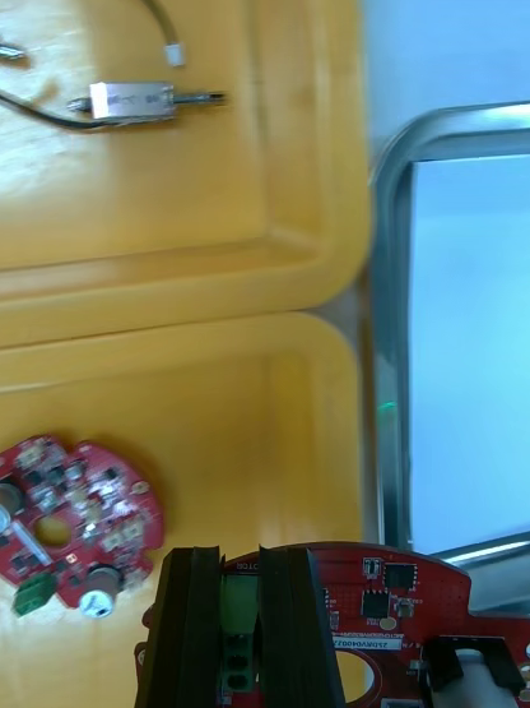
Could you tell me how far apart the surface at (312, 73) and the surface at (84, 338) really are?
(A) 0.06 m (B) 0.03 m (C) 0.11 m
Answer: (C) 0.11 m
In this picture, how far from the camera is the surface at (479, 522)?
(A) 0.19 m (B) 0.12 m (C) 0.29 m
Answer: (C) 0.29 m
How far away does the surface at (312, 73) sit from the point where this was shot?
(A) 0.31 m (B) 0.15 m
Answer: (B) 0.15 m
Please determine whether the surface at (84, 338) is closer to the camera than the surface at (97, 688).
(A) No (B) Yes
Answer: (B) Yes
